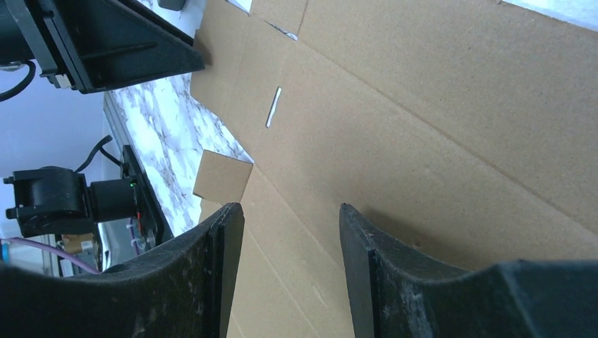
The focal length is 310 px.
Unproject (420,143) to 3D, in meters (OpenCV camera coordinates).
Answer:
(0.051, -0.012, 0.131)

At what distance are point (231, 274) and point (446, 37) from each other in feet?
0.417

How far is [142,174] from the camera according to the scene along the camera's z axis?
1.559ft

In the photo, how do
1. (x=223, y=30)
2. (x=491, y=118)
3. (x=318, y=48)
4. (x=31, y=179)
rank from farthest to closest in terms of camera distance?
(x=31, y=179), (x=223, y=30), (x=318, y=48), (x=491, y=118)

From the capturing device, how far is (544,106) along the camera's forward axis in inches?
3.85

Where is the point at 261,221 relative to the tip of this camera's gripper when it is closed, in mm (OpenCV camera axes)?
(-25, 19, 81)

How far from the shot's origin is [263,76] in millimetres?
211

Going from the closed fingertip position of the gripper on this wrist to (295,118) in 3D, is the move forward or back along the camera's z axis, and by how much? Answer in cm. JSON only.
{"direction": "forward", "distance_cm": 4.0}

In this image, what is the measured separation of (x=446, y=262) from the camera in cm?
12.7

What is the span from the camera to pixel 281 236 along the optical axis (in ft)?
0.696

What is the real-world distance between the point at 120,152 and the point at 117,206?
0.543ft

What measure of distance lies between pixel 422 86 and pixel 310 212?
0.318 feet

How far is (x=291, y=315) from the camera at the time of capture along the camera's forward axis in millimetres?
213

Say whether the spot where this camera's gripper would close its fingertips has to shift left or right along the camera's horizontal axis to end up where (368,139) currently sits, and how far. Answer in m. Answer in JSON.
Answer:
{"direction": "right", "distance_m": 0.038}

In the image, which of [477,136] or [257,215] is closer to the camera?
[477,136]

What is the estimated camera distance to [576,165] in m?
0.094

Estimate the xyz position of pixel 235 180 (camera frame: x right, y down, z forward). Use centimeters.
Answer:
(-5.0, 0.8, 23.6)

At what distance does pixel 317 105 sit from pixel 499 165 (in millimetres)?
97

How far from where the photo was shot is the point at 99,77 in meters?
0.214

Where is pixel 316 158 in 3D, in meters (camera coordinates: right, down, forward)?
(0.009, -0.007, 0.179)

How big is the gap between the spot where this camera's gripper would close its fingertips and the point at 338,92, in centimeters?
6.7

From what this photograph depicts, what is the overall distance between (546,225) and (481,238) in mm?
21

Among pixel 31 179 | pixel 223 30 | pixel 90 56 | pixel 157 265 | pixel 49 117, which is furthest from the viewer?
pixel 49 117

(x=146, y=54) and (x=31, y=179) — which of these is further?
(x=31, y=179)

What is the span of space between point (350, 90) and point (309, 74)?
32mm

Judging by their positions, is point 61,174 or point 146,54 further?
point 61,174

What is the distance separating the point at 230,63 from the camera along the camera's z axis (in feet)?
0.793
